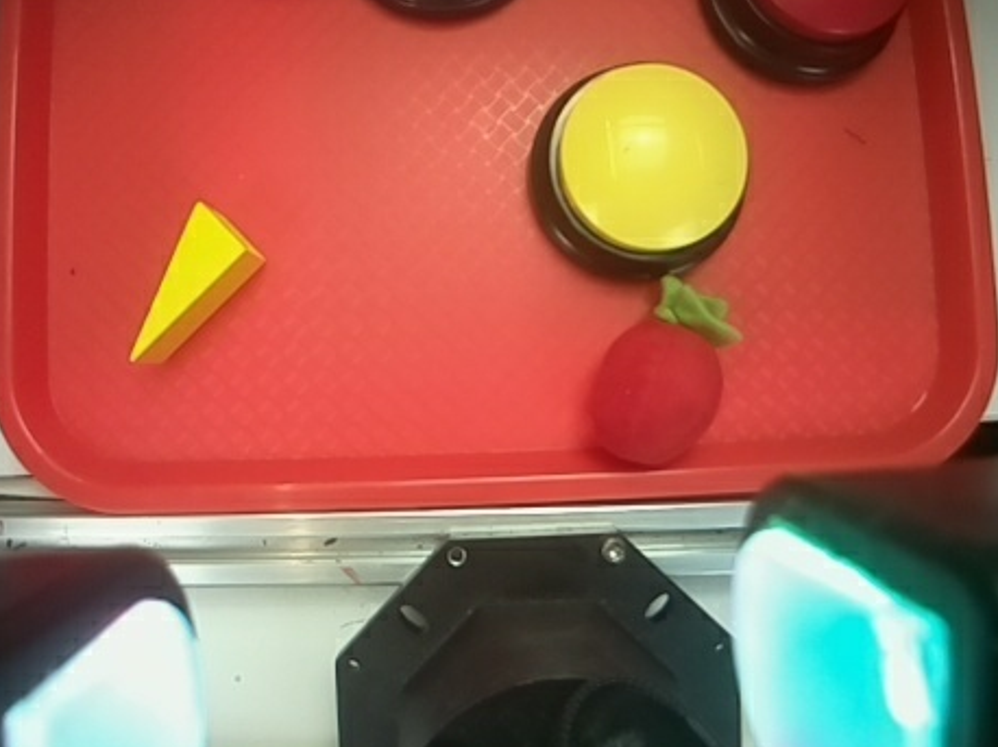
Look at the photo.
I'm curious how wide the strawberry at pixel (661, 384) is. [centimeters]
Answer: My estimate is 4.4 cm.
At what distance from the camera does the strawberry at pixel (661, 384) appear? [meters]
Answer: Maybe 0.256 m.
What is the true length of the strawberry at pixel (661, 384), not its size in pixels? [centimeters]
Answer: It's about 6.7 cm long.
